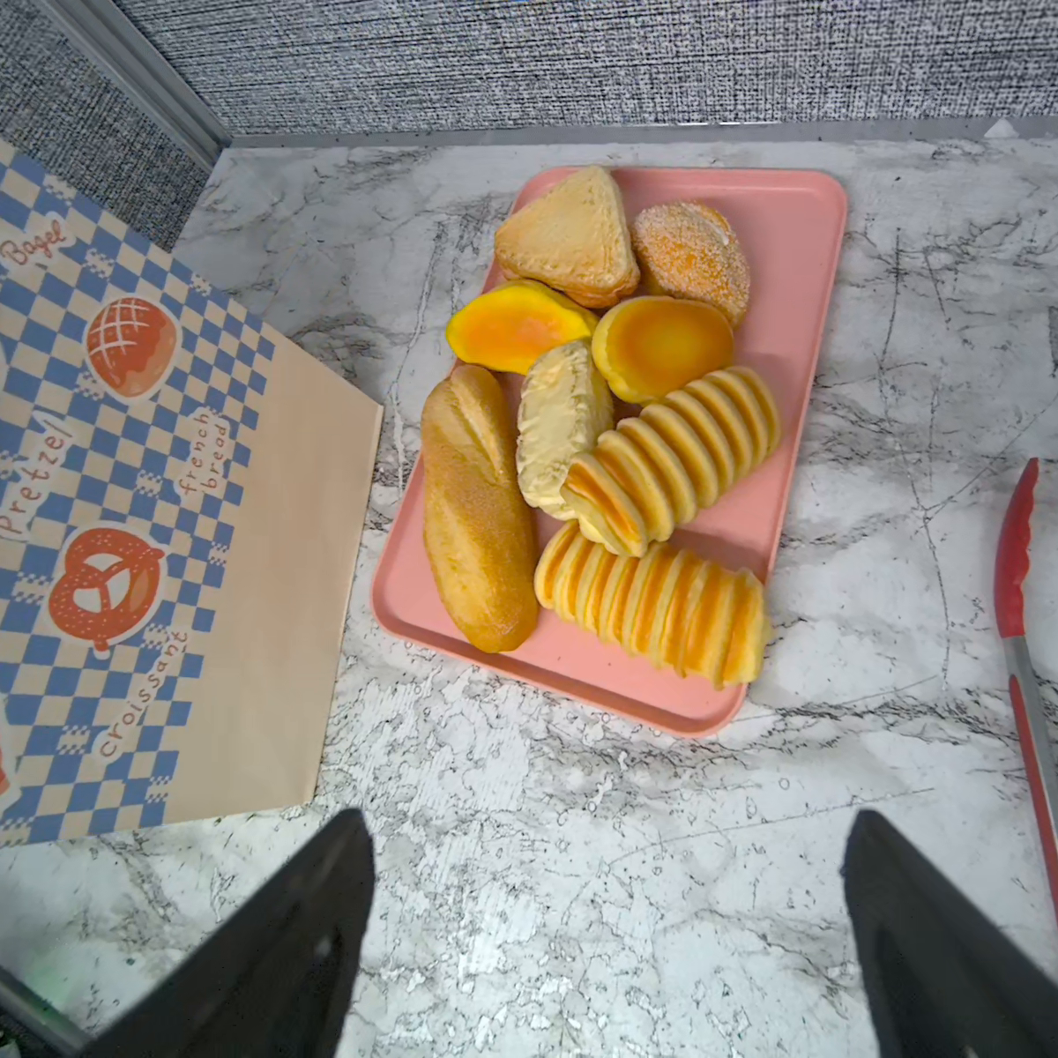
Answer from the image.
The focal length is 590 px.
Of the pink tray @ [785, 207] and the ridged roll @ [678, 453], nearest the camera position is the ridged roll.
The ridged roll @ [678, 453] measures 6.3 centimeters across.
